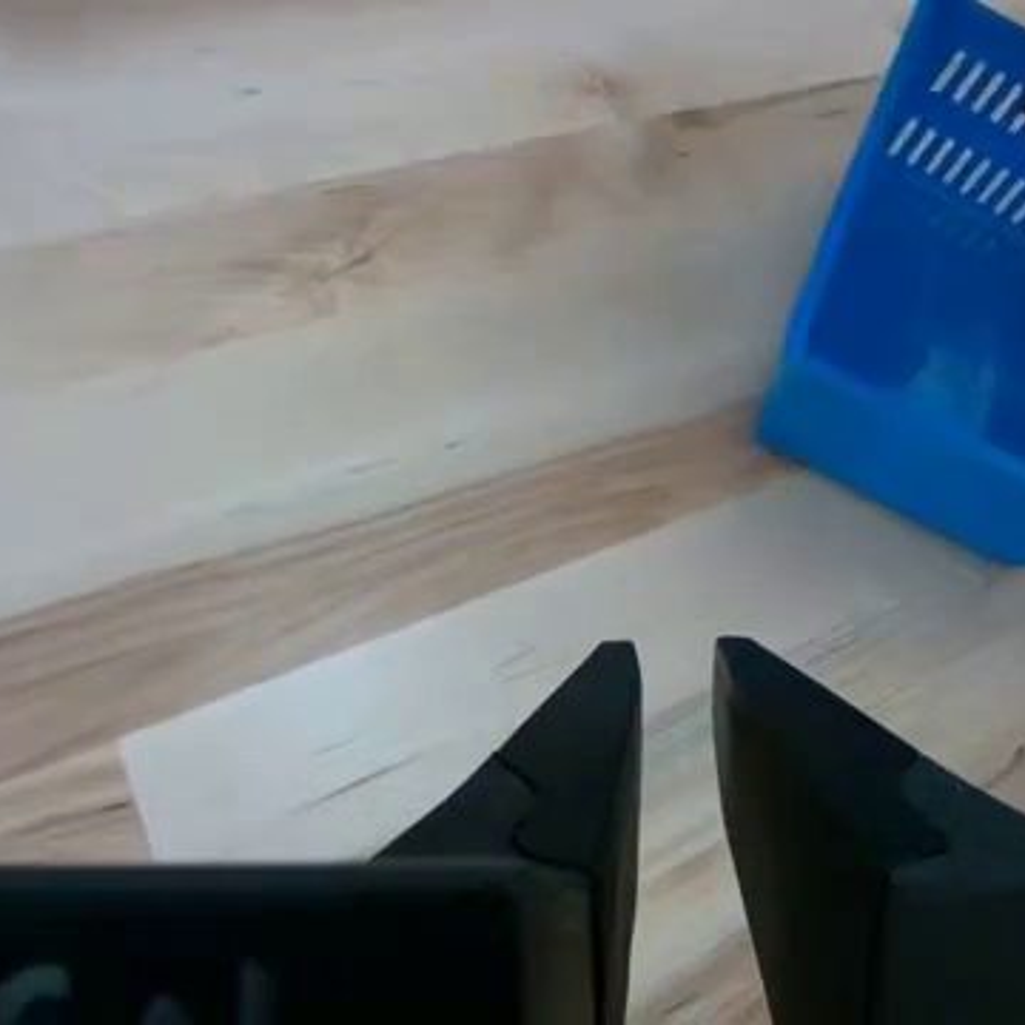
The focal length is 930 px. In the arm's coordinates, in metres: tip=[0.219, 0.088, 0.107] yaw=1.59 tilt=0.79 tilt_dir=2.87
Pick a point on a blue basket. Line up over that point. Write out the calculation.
Blue basket: at (1000, 385)
Where the gripper would land: (495, 794)
Offset right in the image: about 0.162 m
Offset up in the image: about 0.132 m
Image right, in the arm's axes = (cos(yaw), sin(yaw)) = (cos(1.59), sin(1.59)) = (-0.019, 1.000)
Image up, in the arm's axes = (-sin(yaw), cos(yaw)) = (-1.000, -0.019)
Move = offset right * image right + offset up * image up = 0.162 * (-0.019, 1.000) + 0.132 * (-1.000, -0.019) = (-0.135, 0.159) m
Target = tip + move = (0.219, 0.088) + (-0.135, 0.159) = (0.084, 0.247) m
Length of the move = sqrt((-0.135)^2 + 0.159^2) = 0.209 m
Lined up to begin with (within 0.02 m)? 0.209 >= 0.02, so no
